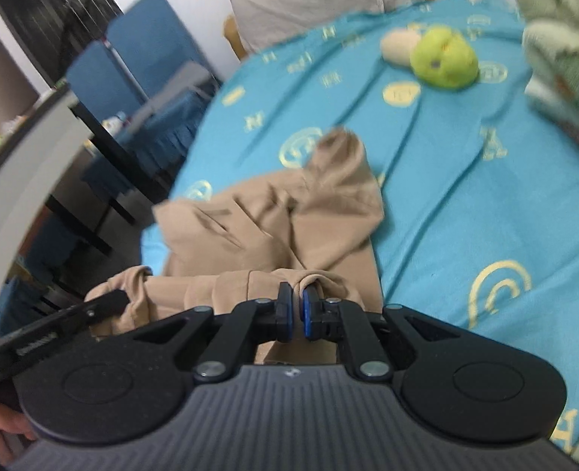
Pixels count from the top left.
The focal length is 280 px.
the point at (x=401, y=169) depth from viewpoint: 12 in
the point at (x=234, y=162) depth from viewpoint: 19 in
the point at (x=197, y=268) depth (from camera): 11 in
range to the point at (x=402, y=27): 22 in
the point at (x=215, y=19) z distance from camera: 37 in
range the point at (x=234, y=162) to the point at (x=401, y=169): 11 in
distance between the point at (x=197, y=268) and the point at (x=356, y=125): 12 in
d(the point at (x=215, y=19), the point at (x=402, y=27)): 33 in
